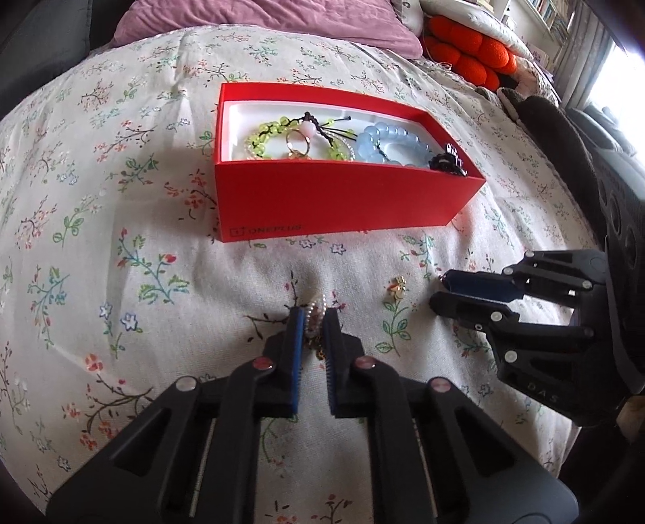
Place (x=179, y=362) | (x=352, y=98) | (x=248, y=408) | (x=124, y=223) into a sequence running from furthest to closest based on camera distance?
(x=352, y=98) > (x=124, y=223) > (x=179, y=362) > (x=248, y=408)

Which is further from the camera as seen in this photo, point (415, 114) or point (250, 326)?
point (415, 114)

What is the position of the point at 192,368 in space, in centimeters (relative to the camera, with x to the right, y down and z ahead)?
(-5.4, 5.2, 9.5)

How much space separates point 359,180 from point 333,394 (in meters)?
0.10

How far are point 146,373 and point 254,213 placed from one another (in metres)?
0.10

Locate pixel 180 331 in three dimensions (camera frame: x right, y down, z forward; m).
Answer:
(-0.062, 0.037, 0.102)

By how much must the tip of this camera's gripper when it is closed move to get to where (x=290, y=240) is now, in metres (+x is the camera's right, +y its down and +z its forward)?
(-0.012, -0.042, 0.012)

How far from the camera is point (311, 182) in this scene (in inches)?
4.42

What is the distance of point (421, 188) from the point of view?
134mm

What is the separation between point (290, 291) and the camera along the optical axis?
12.6 cm

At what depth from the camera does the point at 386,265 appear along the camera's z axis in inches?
5.84

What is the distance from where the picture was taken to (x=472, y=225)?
188 millimetres

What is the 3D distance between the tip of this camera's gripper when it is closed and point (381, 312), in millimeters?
40

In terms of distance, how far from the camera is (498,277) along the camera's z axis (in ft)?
0.42

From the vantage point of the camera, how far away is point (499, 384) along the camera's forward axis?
117 mm

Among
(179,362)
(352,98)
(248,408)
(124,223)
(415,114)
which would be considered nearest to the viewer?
(248,408)

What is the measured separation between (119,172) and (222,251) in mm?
110

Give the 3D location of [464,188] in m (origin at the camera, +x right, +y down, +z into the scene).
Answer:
(0.107, -0.046, 0.146)

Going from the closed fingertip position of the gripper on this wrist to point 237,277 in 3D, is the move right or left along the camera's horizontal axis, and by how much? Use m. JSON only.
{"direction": "left", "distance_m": 0.038}

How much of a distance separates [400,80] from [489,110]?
0.799 ft

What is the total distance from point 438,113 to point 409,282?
1.088 ft

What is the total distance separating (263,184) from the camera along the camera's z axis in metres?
0.11

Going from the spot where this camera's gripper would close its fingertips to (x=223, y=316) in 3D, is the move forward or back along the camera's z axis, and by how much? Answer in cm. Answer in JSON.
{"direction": "back", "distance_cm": 1.9}

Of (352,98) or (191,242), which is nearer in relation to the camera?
(191,242)

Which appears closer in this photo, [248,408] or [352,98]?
[248,408]

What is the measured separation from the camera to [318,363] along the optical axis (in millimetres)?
112

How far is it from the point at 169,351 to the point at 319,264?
0.299ft
